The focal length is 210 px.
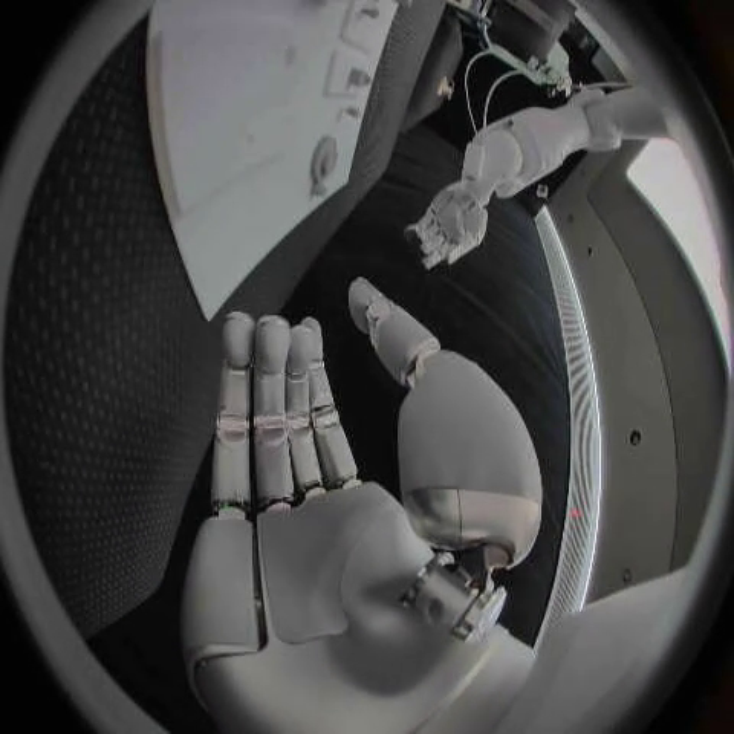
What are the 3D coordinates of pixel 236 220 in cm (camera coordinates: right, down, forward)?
(-13.5, -12.6, 17.9)

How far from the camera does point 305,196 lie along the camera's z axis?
283 mm

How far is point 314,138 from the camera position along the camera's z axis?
0.216 meters

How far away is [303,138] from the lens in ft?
0.651

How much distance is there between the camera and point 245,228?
0.655 ft

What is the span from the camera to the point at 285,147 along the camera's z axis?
0.182 m

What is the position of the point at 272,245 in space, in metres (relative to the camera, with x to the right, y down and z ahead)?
(-0.132, -0.144, 0.272)

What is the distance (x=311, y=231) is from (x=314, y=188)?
0.262 feet

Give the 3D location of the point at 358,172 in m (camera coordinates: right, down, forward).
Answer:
(-0.007, -0.378, 0.419)

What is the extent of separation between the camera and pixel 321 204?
0.350m

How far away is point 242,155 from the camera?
138 millimetres

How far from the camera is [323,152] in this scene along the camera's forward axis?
0.792 ft

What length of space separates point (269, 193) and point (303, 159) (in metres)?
0.068

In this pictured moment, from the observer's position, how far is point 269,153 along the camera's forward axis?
0.168m
